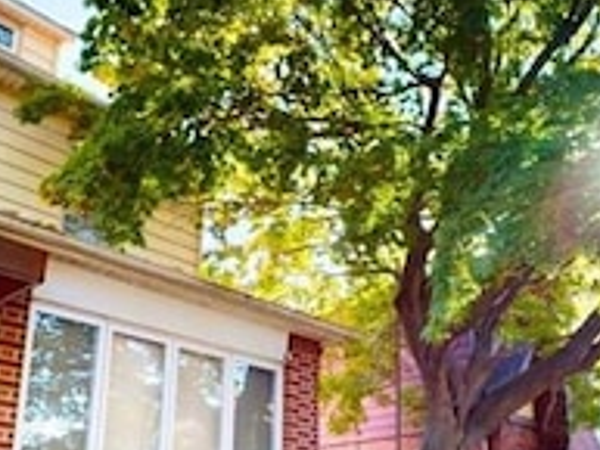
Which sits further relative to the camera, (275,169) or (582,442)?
(582,442)

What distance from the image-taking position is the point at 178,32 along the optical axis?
6.44 meters

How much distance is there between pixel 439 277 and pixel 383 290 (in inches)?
174

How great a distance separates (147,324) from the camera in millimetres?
7261

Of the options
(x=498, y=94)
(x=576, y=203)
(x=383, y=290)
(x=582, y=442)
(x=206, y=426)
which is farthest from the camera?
(x=582, y=442)

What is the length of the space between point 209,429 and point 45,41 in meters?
5.79

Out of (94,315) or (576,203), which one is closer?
(576,203)

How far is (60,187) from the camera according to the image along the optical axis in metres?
6.49

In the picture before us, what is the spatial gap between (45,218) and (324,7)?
3490mm

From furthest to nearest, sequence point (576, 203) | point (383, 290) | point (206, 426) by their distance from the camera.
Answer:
point (383, 290) > point (206, 426) > point (576, 203)

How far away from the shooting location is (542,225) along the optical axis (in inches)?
206

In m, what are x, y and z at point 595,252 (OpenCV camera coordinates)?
(2.29, 0.25, 5.74)

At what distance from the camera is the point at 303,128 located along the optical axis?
680cm

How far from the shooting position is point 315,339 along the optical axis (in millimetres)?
8656

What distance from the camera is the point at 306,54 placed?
7277 mm

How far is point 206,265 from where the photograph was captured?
31.3 ft

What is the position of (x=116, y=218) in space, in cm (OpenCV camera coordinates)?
(-153, 0, 652)

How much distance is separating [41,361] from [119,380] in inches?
29.6

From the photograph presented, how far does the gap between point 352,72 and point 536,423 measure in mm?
8028

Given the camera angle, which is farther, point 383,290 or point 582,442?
point 582,442

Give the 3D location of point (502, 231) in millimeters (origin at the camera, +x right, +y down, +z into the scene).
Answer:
(1410, 74, 5201)

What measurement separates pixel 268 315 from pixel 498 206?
3.50 m

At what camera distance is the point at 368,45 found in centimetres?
748
